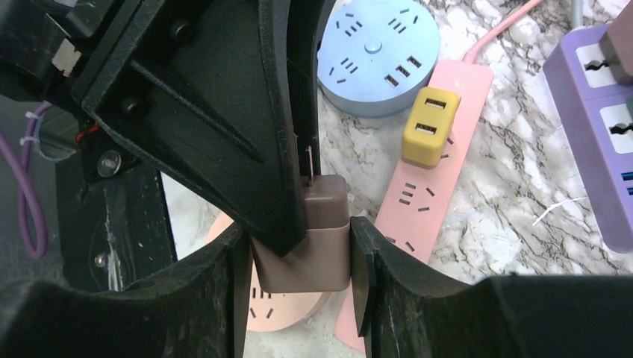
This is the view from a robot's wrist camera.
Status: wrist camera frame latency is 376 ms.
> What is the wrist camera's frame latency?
The wrist camera's frame latency is 376 ms.
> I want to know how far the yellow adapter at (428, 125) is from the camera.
199 millimetres.
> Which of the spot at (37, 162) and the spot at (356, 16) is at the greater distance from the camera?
The spot at (37, 162).
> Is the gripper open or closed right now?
The gripper is closed around a small pinkish block-shaped object.
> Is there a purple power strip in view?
Yes, at the right.
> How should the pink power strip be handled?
Hold it by its plastic body rather than pulling on its cord, and keep anything metal out of its sockets.
